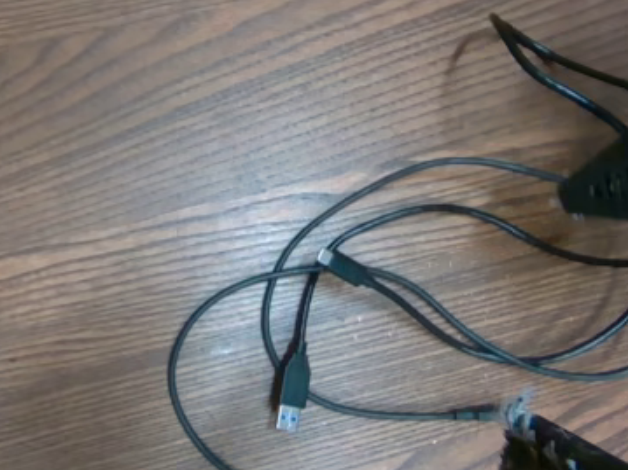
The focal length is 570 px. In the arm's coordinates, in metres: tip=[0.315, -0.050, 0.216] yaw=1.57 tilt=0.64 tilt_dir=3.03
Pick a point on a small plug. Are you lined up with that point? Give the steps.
Small plug: at (296, 371)
Spot straight below the gripper: (200, 368)
Gap right in the image ≈ 0.051 m
Gap up in the image ≈ 0.000 m
Image right, in the arm's axes = (cos(yaw), sin(yaw)) = (cos(1.57), sin(1.57)) = (0.001, 1.000)
Image up, in the arm's axes = (-sin(yaw), cos(yaw)) = (-1.000, 0.001)
Move = gap right * image right + gap up * image up = 0.051 * (0.001, 1.000) + 0.000 * (-1.000, 0.001) = (0.000, 0.051) m
Target = tip + move = (0.315, -0.050) + (0.000, 0.051) = (0.315, 0.001) m
Length of the move = sqrt(0.000^2 + 0.051^2) = 0.051 m
Lined up (within 0.02 m)? 0.051 >= 0.02, so no
